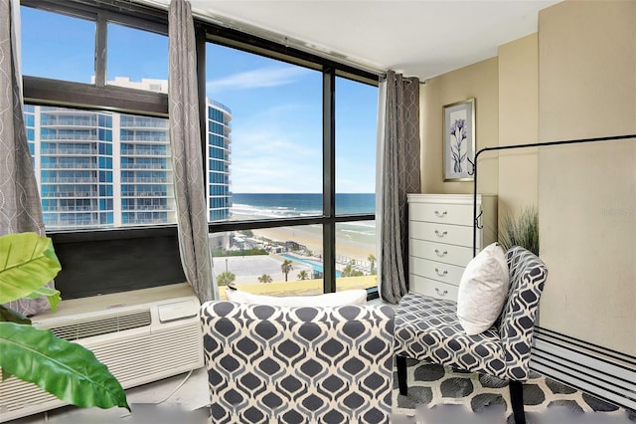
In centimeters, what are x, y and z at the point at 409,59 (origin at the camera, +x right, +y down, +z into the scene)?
(87, -144, 325)

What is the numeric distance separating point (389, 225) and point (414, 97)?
141cm

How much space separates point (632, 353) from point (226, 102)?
3.33m

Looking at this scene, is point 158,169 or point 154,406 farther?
point 158,169

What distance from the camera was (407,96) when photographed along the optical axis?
364 centimetres

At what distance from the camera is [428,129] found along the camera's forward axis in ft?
12.5

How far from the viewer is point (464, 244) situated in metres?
2.98

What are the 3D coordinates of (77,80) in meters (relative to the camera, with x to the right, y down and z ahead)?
(-1.44, -0.79, 2.06)

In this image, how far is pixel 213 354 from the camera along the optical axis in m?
1.04

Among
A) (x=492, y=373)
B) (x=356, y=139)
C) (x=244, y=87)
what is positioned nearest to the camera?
(x=492, y=373)

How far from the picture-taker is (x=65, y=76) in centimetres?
202

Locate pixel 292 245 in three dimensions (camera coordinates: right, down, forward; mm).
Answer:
(-264, 346, 3574)

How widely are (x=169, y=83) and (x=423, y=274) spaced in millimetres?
2716

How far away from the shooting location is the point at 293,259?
11.8 feet

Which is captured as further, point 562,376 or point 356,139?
point 356,139

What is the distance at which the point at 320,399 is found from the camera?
103 cm

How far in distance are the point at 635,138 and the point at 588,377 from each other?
145 cm

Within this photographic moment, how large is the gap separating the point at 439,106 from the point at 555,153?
5.02 ft

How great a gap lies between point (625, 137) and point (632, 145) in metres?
0.28

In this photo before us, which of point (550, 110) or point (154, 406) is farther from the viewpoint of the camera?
point (550, 110)

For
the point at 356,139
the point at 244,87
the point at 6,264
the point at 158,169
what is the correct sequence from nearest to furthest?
the point at 6,264 < the point at 158,169 < the point at 244,87 < the point at 356,139

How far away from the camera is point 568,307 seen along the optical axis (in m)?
2.35

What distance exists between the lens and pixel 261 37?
2.69 meters
